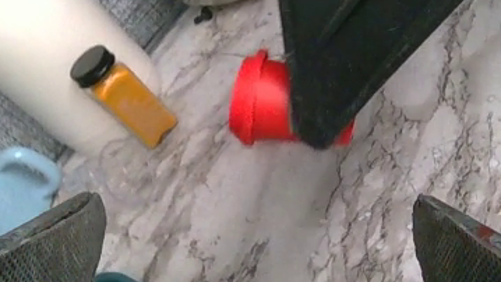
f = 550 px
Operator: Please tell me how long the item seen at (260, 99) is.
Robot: 29 mm
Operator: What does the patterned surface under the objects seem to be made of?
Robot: It seems to be made of marble or a marble-look material.
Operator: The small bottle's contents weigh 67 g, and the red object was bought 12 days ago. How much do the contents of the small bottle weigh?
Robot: The contents of the small bottle weigh 67 g.
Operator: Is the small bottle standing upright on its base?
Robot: No, it's lying down.
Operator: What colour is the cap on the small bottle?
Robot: Black.
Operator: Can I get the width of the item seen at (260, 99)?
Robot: 20 mm
